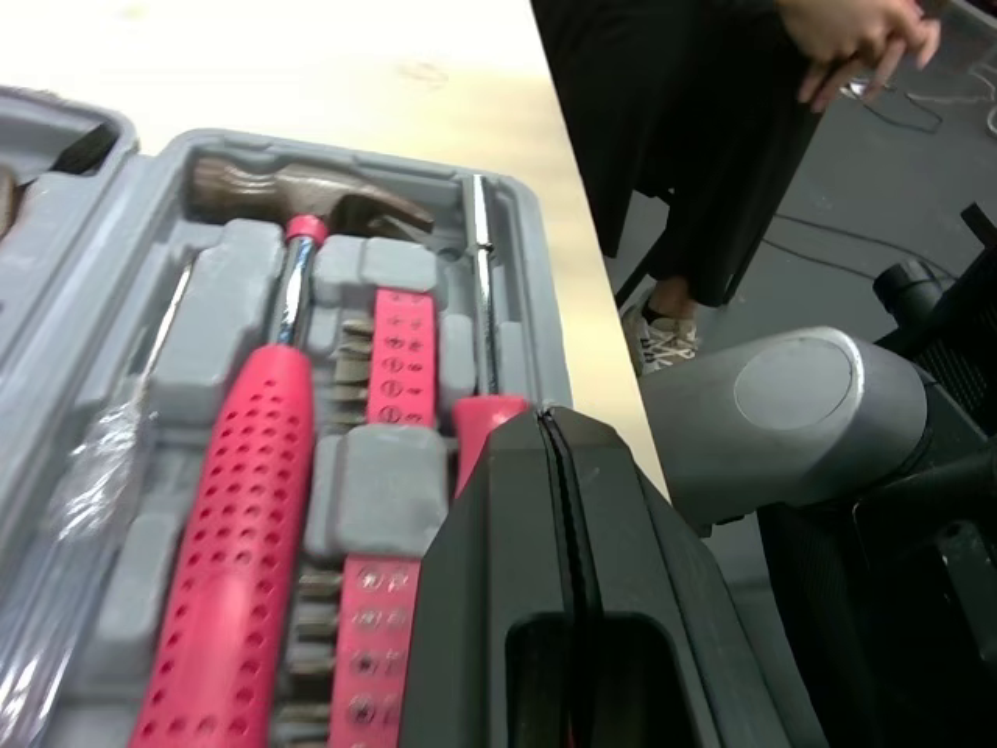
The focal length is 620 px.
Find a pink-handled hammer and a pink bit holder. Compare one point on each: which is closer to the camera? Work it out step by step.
Pink-handled hammer: at (236, 515), depth: about 12.4 cm
Pink bit holder: at (398, 405), depth: about 15.0 cm
Compare the depths: 12.4 < 15.0
Answer: pink-handled hammer
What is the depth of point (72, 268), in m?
0.162
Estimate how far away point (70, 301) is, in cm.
15.2
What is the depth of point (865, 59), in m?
0.629
